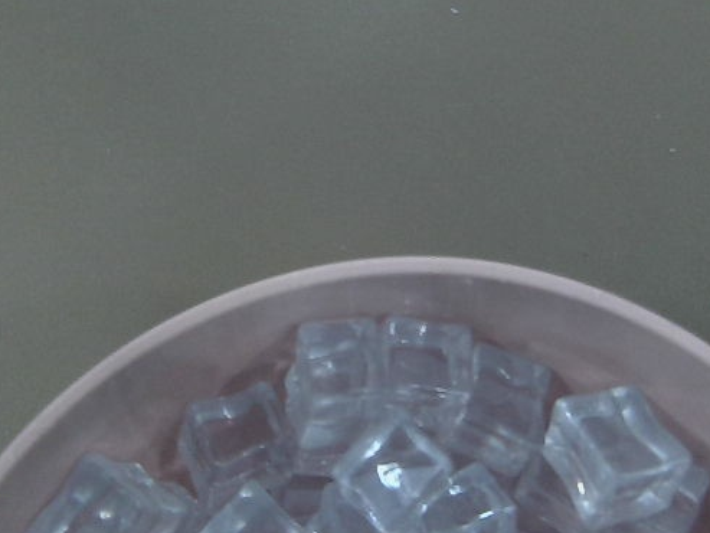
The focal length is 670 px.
[INFO] the surface at (586,327) distance from viewpoint: 142mm
[INFO] distance camera to the surface at (673,113): 238mm
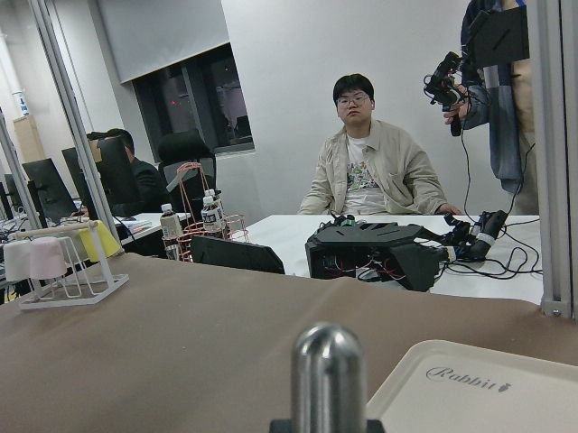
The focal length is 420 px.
[INFO] the surface at (320,168) distance from viewpoint: 2243mm
[INFO] distance camera to the surface at (161,297): 895mm
